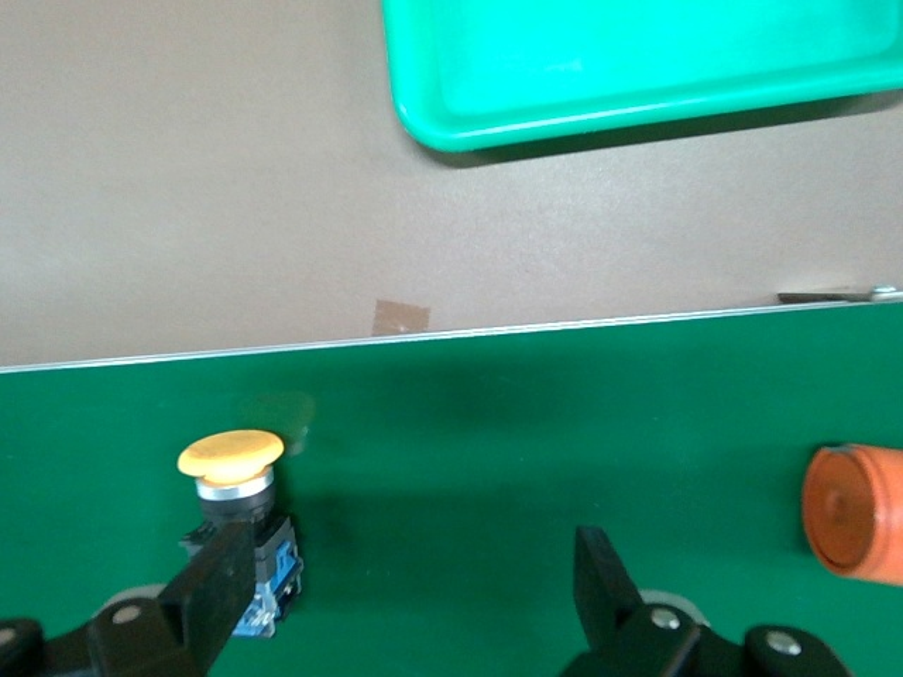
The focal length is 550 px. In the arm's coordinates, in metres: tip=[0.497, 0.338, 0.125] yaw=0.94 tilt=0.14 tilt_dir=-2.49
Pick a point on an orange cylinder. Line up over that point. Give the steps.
Orange cylinder: pixel (854, 480)
Where the gripper would land: (447, 475)
Gap right in the picture: about 0.144 m
Gap up in the picture: about 0.008 m
Picture right, in the arm's axes = (cos(yaw), sin(yaw)) = (cos(0.94), sin(0.94)) = (0.590, 0.808)
Picture up, in the arm's axes = (-sin(yaw), cos(yaw)) = (-0.808, 0.590)
Move = gap right * picture right + gap up * picture up = 0.144 * (0.590, 0.808) + 0.008 * (-0.808, 0.590) = (0.078, 0.121) m
Target = tip + move = (0.497, 0.338) + (0.078, 0.121) = (0.575, 0.459) m
Distance to move = sqrt(0.078^2 + 0.121^2) = 0.144 m
Lined up before the move (within 0.02 m)? 0.144 >= 0.02, so no
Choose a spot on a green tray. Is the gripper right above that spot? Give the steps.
Green tray: pixel (484, 71)
Where the gripper would land: (447, 475)
Gap right in the picture: about 0.014 m
Gap up in the picture: about 0.185 m
Picture right, in the arm's axes = (cos(yaw), sin(yaw)) = (cos(0.94), sin(0.94)) = (0.590, 0.808)
Picture up, in the arm's axes = (-sin(yaw), cos(yaw)) = (-0.808, 0.590)
Move = gap right * picture right + gap up * picture up = 0.014 * (0.590, 0.808) + 0.185 * (-0.808, 0.590) = (-0.141, 0.120) m
Target = tip + move = (0.497, 0.338) + (-0.141, 0.120) = (0.356, 0.458) m
Distance to move = sqrt((-0.141)^2 + 0.120^2) = 0.185 m
Lined up (within 0.02 m)? 0.185 >= 0.02, so no
